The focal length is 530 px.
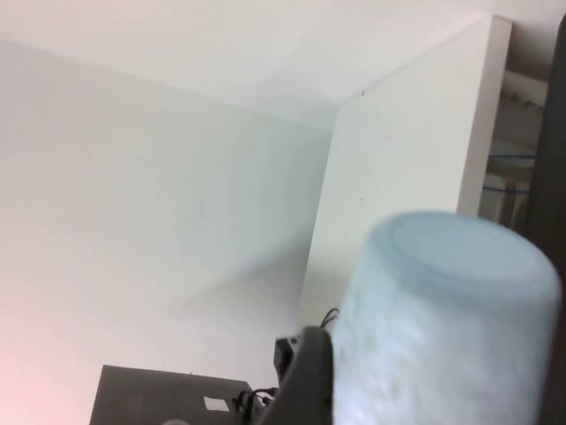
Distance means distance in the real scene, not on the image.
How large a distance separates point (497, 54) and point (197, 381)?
0.829 meters

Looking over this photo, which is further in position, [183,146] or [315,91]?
[183,146]

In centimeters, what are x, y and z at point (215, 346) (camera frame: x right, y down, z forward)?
(-15.8, 33.1, 138.7)

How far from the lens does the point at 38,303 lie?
4.117 feet

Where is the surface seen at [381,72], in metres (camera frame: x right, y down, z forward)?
(0.197, -0.276, 1.005)

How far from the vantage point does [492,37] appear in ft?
2.346

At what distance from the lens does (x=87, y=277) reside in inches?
50.73

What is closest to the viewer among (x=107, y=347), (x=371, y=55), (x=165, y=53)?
(x=371, y=55)

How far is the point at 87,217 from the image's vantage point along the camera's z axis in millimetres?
1291

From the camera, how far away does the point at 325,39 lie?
2.994 feet

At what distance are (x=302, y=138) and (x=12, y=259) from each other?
30.78 inches

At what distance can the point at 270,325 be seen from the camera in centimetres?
143.4

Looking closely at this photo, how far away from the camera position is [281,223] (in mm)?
1449

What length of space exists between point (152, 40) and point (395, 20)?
520 mm

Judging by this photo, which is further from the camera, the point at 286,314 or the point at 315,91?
the point at 286,314

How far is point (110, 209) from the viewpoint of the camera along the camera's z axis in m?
1.307

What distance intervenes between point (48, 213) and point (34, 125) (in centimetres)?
20.9

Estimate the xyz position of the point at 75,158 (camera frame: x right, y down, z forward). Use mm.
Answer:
(-479, -144, 1283)

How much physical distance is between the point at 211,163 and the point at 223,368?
0.536m

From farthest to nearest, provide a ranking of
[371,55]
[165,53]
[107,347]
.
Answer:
[107,347] > [165,53] > [371,55]

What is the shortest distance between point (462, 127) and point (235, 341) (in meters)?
0.882

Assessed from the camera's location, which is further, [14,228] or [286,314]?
[286,314]

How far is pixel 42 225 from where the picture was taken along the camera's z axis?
1260mm
